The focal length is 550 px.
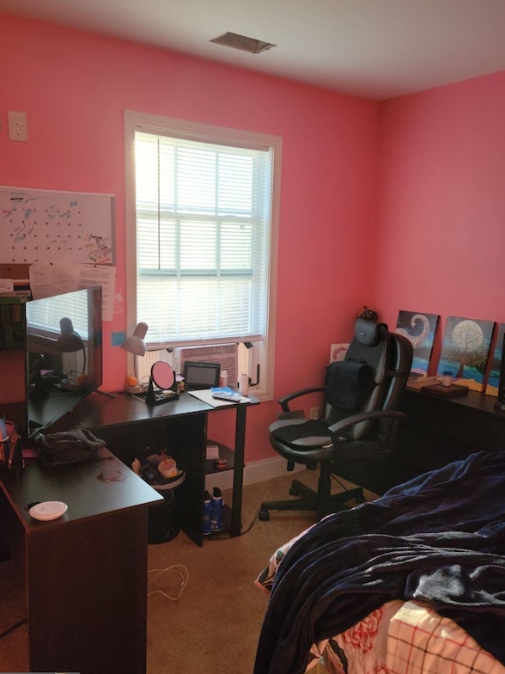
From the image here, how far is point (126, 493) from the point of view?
188cm

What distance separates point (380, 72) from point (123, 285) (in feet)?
6.32

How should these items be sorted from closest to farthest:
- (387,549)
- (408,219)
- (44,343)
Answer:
(387,549)
(44,343)
(408,219)

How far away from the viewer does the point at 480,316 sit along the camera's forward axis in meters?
3.37

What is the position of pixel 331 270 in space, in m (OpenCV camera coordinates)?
(0.55, -0.47, 3.87)

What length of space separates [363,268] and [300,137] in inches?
41.9

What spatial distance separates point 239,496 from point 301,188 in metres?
1.98

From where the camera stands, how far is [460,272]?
3.47 m

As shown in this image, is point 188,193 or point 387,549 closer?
point 387,549

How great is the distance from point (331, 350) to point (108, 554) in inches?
96.5

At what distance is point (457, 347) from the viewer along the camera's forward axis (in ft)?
11.4

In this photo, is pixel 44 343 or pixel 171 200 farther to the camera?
pixel 171 200

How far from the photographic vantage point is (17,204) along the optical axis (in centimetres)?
259

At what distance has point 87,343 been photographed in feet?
8.84

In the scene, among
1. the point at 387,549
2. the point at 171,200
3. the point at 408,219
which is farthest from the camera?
the point at 408,219

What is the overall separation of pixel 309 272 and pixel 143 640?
2.49 meters

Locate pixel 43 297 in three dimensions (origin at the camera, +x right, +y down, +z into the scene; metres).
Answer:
(-1.03, -0.20, 2.70)

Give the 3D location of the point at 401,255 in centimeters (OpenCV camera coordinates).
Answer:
(103, -56, 383)

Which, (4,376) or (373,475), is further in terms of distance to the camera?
(373,475)

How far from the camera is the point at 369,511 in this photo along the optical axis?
1.92 metres

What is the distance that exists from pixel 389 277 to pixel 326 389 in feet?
3.35

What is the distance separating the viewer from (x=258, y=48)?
2.87 meters

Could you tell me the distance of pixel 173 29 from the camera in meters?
2.63
